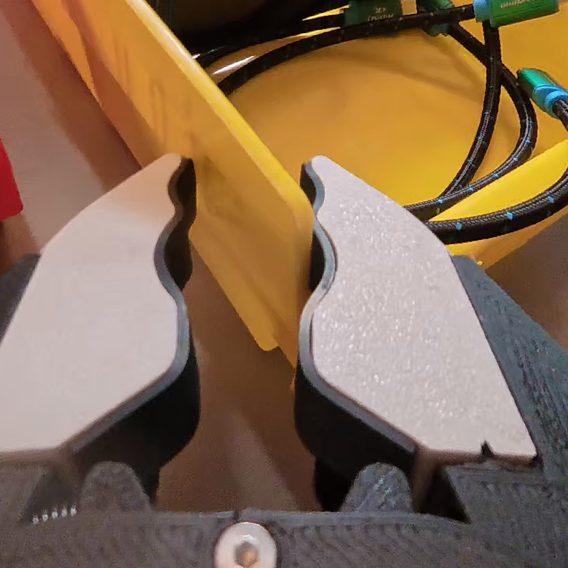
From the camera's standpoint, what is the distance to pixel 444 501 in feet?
0.224

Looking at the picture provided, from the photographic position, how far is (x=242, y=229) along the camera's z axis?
0.449ft

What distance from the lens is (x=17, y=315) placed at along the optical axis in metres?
0.080

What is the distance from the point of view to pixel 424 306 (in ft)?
0.285

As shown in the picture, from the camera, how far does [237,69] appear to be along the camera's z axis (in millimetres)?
238

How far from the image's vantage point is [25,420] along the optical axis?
67 mm

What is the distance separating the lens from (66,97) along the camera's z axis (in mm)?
221
